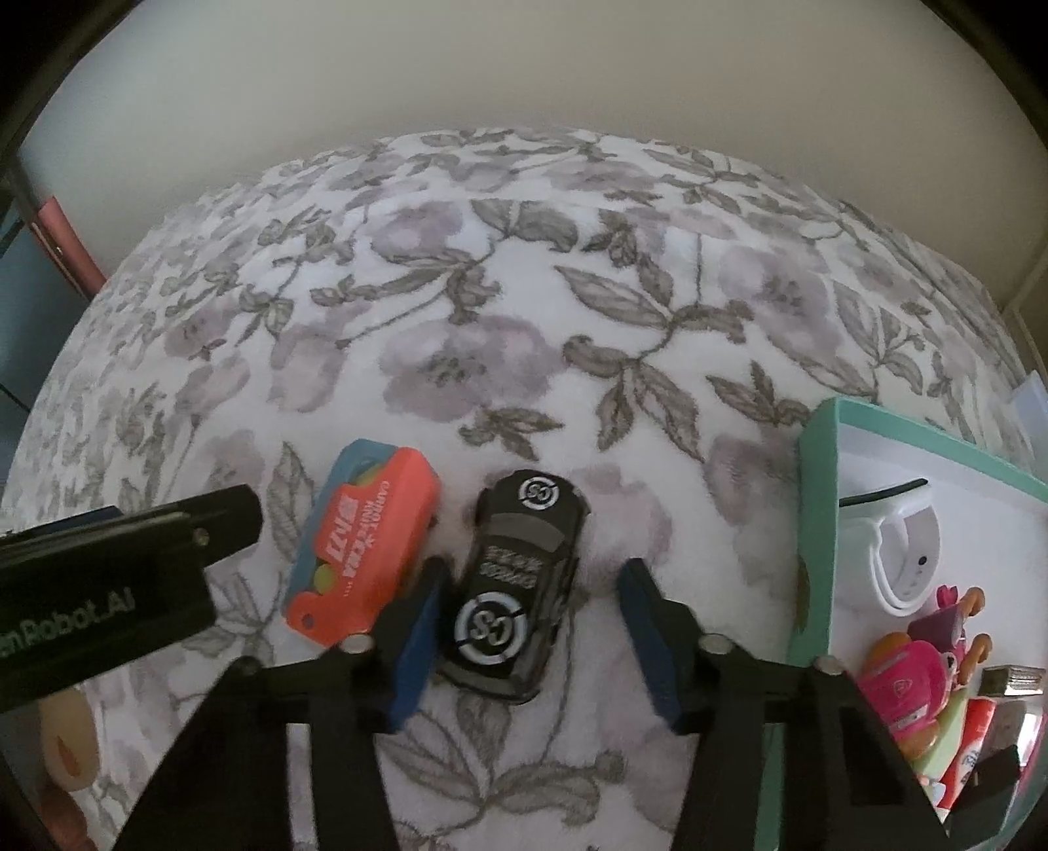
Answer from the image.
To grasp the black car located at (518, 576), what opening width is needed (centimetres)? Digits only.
2.9
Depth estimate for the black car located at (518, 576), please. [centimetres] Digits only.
10.2
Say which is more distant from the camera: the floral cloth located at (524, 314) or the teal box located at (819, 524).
floral cloth
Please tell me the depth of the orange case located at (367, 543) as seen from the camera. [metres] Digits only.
0.112
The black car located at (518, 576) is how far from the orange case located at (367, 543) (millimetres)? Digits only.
47
